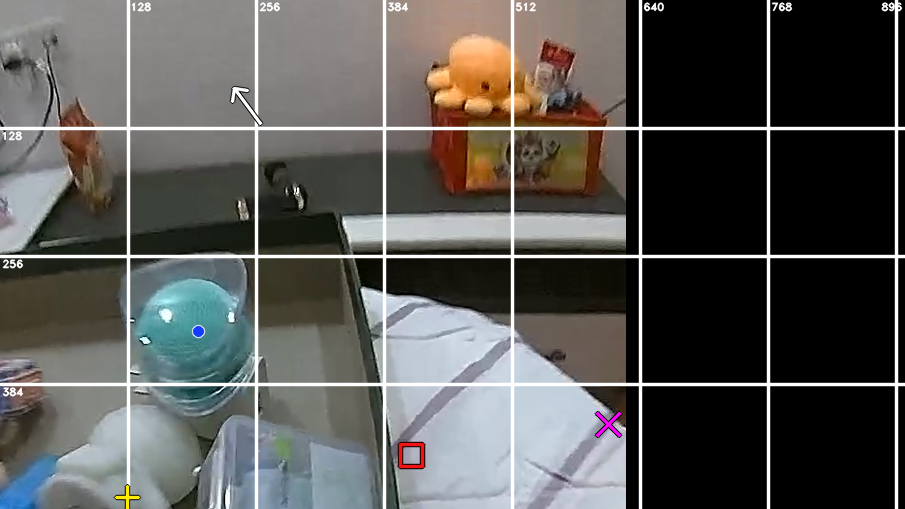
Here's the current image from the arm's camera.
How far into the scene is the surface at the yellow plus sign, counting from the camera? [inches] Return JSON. {"answer_in": 7.0}
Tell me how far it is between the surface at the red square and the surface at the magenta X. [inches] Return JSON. {"answer_in": 4.0}
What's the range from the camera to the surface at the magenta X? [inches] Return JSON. {"answer_in": 10.0}
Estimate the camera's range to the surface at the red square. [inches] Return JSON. {"answer_in": 9.6}
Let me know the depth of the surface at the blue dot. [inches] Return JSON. {"answer_in": 8.6}
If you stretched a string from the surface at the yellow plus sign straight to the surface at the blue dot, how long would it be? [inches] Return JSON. {"answer_in": 2.7}
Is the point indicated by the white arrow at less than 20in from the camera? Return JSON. {"answer": false}
